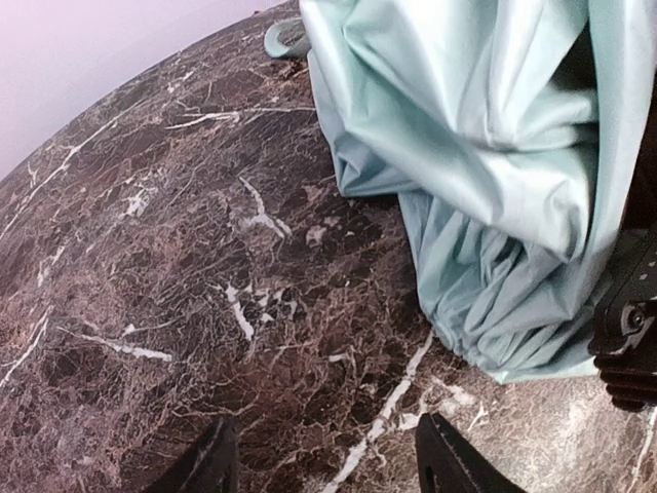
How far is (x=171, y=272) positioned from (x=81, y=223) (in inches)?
4.98

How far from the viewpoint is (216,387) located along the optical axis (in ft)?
0.619

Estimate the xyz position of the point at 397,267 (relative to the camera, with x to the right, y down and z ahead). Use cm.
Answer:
(4.8, 1.2, 21.3)

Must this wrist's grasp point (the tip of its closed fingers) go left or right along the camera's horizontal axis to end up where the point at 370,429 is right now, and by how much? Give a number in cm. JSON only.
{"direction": "right", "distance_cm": 2.4}

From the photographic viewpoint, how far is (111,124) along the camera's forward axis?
34.2cm

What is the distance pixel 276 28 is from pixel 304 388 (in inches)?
16.85

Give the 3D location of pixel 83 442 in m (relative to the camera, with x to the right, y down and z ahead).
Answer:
(-0.159, 0.130, 0.175)

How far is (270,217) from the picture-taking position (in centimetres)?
24.4

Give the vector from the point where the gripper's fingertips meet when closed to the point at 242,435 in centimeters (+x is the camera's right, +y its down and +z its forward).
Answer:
(-2.3, -0.5, -1.1)

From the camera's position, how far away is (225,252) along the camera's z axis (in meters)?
0.235

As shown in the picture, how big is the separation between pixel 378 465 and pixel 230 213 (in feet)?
0.630

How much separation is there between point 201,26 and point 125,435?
52.0cm

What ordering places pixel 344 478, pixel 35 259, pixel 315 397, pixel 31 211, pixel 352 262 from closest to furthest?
1. pixel 344 478
2. pixel 315 397
3. pixel 352 262
4. pixel 35 259
5. pixel 31 211

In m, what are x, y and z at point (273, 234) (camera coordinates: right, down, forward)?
(-0.031, -0.009, 0.236)

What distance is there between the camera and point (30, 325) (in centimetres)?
22.4

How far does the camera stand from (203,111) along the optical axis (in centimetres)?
32.1

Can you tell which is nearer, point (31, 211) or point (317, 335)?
point (317, 335)

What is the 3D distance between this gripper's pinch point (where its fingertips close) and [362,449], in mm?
90

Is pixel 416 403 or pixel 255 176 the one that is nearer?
pixel 416 403

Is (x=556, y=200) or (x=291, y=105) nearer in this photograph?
(x=556, y=200)

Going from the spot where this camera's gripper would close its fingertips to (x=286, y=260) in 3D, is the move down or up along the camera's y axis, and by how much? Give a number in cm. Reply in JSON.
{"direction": "up", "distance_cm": 4.6}

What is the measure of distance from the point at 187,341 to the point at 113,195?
0.546 feet

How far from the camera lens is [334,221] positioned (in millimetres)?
236

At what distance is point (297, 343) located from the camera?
197 millimetres

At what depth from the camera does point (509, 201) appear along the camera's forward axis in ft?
0.260

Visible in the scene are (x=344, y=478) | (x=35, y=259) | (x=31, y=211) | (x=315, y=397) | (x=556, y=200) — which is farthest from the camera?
(x=31, y=211)

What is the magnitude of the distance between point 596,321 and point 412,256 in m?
0.153
